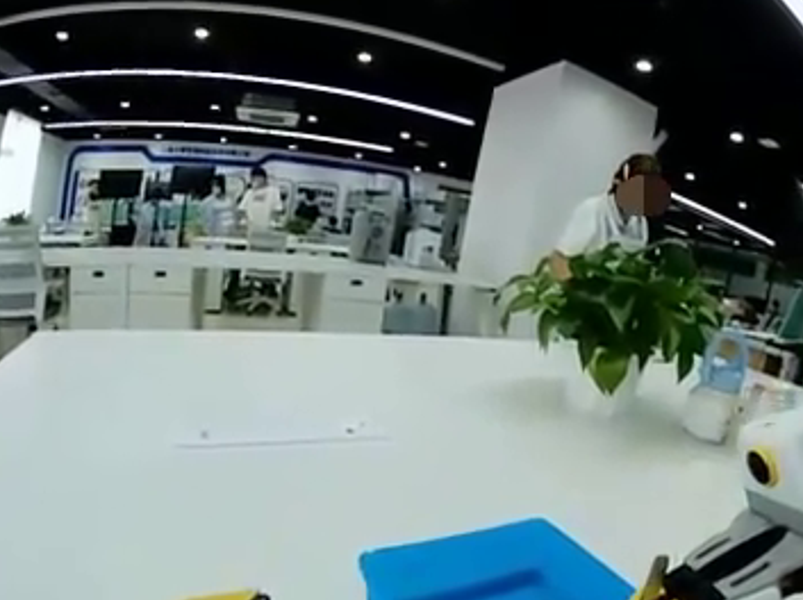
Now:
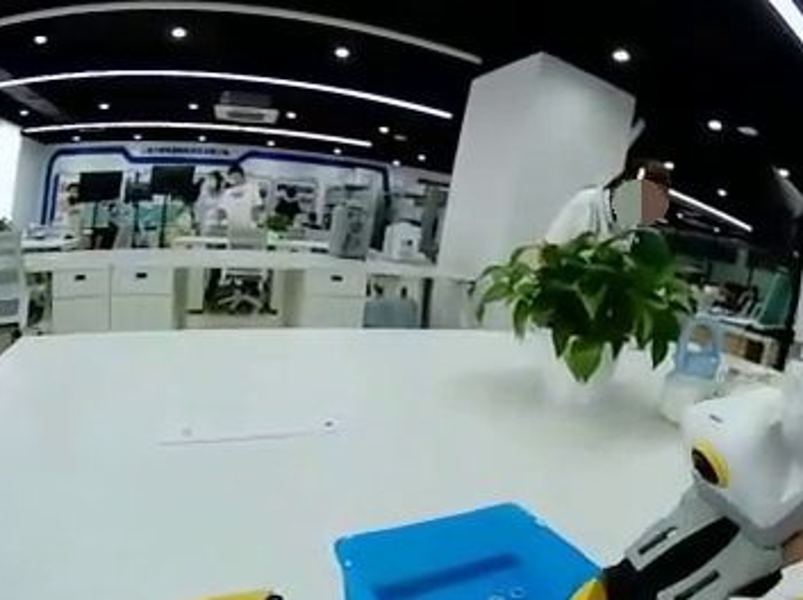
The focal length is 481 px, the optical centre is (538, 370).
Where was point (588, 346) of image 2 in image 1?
[614, 358]
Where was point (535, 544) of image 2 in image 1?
[564, 560]
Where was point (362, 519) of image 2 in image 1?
[387, 532]
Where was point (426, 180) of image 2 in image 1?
[447, 187]
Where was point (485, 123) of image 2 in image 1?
[507, 131]
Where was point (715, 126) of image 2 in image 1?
[737, 138]
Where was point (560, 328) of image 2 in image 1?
[586, 339]
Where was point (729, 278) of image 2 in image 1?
[748, 291]
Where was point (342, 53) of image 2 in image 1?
[364, 58]
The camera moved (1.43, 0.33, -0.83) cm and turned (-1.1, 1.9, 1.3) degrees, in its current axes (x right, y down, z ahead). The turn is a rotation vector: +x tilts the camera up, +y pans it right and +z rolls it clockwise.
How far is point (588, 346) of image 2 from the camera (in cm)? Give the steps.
Match in image 1: (614, 358)
Lens distortion: small
Without the rotation = (614, 358) rotated by (1.1, -1.9, -1.3) degrees = (597, 347)
Shift in x = 597 - 588 = 9 px, too small to triangulate
Depth ≈ 79.5 cm
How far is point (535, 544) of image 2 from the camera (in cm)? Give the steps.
Match in image 1: (564, 560)
Lens distortion: too large to triangulate
Depth ≈ 38.7 cm
